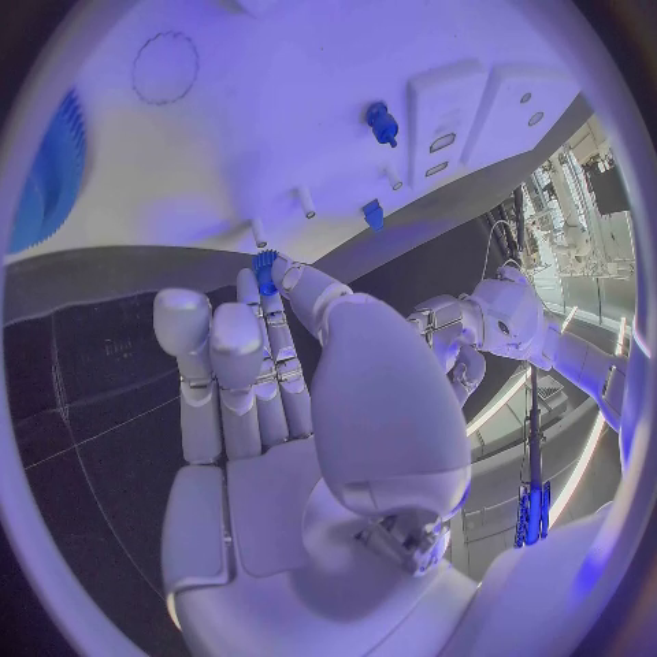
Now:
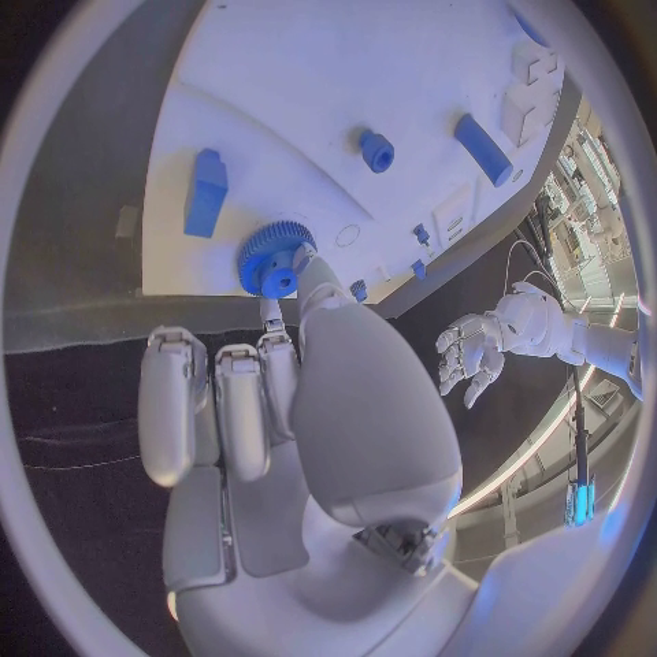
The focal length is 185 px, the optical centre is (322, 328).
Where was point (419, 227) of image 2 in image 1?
[380, 107]
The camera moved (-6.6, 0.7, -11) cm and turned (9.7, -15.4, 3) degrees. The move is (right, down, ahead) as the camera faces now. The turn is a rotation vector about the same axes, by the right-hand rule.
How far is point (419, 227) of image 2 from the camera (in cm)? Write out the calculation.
Match in image 1: (380, 107)
Lens distortion: too large to triangulate
Depth by eye ≈ 18.5 cm
